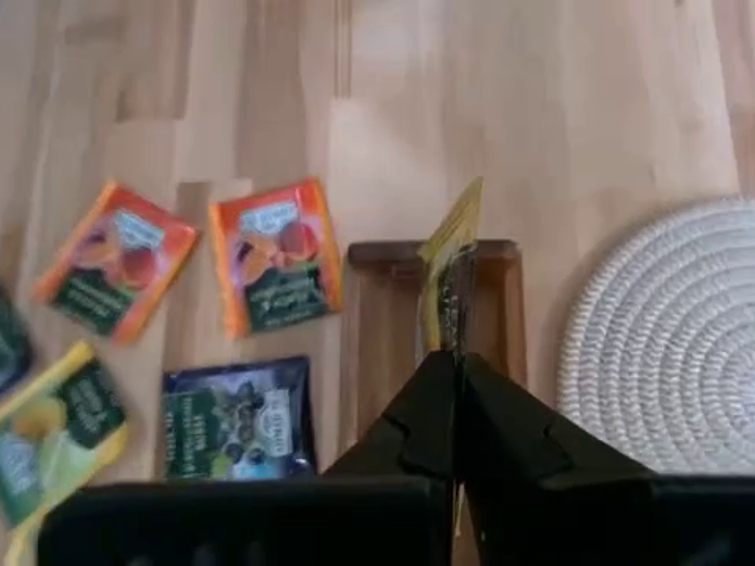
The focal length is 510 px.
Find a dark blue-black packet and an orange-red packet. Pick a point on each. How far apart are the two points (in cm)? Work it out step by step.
Dark blue-black packet: pixel (236, 407), depth ≈ 25.8 cm
Orange-red packet: pixel (128, 246), depth ≈ 27.9 cm
Offset in the image plane ≈ 10.8 cm
Depth offset = 27.9 − 25.8 = 2.1 cm
Straight-line distance = √(offset in the image plane² + depth offset²) = √(10.8² + 2.1²) = 11.0 cm
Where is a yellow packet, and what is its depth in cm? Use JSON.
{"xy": [51, 437], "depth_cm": 25.6}
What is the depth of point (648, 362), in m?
0.248
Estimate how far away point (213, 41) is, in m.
0.309
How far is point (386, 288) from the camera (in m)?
0.270
